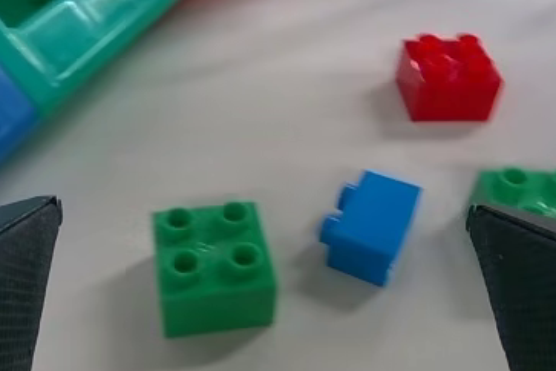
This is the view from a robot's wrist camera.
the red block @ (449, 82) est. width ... 1.6 in.
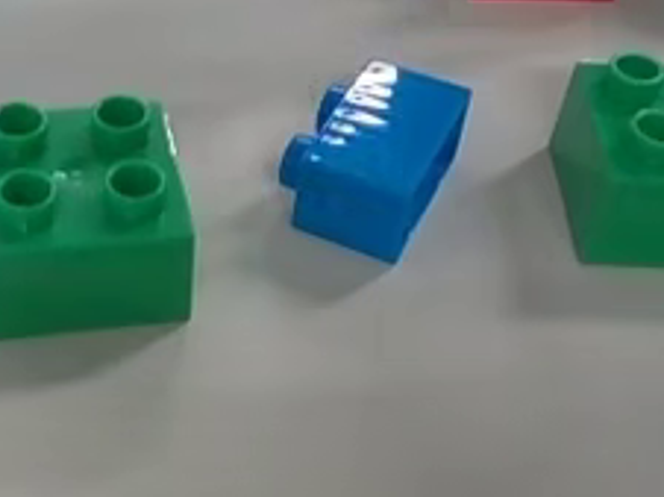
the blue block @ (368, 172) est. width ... 0.9 in.
